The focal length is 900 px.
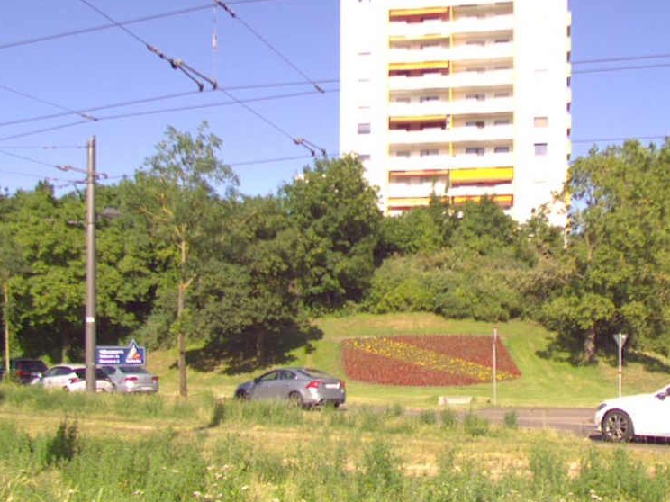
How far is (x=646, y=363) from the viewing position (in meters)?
51.4

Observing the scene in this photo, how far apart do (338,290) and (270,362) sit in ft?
21.3

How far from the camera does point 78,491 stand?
8.60 metres

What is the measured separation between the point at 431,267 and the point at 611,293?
11141mm

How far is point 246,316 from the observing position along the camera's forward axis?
43435 millimetres

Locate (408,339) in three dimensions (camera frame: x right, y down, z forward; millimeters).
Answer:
(4158, 4862, 50187)

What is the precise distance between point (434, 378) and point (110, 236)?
2382 centimetres

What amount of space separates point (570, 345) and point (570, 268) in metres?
4.26

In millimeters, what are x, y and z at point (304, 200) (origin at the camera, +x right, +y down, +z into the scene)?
(-1740, -2911, 54787)

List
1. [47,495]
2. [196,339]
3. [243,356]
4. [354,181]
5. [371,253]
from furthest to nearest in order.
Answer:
[371,253] > [354,181] > [243,356] > [196,339] > [47,495]

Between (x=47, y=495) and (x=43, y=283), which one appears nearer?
(x=47, y=495)

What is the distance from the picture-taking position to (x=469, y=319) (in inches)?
2091

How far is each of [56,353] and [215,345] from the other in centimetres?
1403

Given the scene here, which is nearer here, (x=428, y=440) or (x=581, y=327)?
(x=428, y=440)

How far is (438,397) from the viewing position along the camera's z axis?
39.4 m

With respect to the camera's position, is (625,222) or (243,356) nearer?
(625,222)

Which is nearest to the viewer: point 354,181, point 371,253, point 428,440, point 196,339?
point 428,440

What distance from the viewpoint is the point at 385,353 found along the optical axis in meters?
48.0

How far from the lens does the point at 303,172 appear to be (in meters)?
54.1

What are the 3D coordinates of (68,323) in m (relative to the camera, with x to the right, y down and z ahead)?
(-16.26, 4.42, 56.26)

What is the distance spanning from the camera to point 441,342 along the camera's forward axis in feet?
162

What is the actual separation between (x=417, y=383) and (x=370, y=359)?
5.37 meters

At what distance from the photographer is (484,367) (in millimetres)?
45304
